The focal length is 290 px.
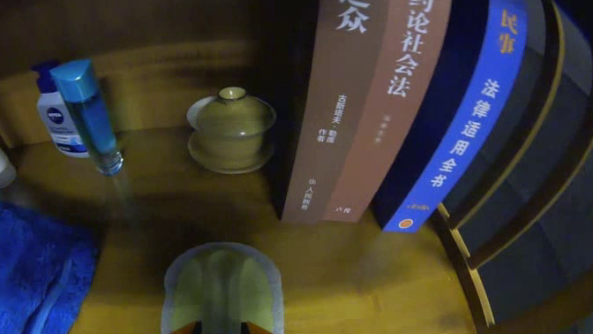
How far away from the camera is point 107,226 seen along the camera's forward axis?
20.4 cm

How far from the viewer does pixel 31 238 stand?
4.78 inches

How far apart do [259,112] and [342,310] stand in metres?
0.201

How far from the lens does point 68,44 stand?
8.10 inches

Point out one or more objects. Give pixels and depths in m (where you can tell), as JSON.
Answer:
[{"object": "wooden countertop", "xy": [360, 296], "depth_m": 0.197}, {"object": "clear blue bottle", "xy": [90, 116]}, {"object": "wooden back panel", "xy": [131, 13], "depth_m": 0.212}]

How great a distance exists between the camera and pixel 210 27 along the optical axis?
0.249 meters

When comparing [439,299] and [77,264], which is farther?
[439,299]

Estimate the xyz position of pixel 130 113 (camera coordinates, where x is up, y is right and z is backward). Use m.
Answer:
(0.079, -0.186, -0.292)

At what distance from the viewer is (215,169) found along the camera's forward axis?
26.5 centimetres

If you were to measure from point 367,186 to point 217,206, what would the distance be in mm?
128

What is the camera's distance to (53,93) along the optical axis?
19.3cm

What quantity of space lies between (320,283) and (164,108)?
0.869ft

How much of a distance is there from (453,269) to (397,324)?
0.089m

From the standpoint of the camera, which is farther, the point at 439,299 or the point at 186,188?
the point at 186,188

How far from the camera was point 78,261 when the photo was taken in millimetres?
149

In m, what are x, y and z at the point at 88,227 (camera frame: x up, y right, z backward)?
(-0.056, -0.179, -0.199)

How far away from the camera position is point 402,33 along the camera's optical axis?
0.432 feet

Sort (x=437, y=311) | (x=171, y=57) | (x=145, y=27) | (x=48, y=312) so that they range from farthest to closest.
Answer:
(x=171, y=57)
(x=145, y=27)
(x=437, y=311)
(x=48, y=312)
